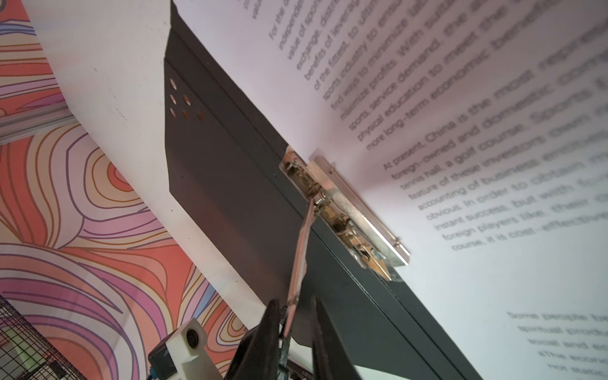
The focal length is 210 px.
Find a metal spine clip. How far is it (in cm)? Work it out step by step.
Location: (376, 250)
Endpoints: (287, 149), (397, 272)
Apparent span = sqrt((397 - 287)**2 + (272 - 149)**2) = 165 px
Actual span ~ 9.4 cm
Depth = focal length * actual span / apparent span = 210 * 9.4 / 165 = 12.0 cm
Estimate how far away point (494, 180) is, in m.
0.074
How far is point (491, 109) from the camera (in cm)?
6.5
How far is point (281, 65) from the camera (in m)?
0.101
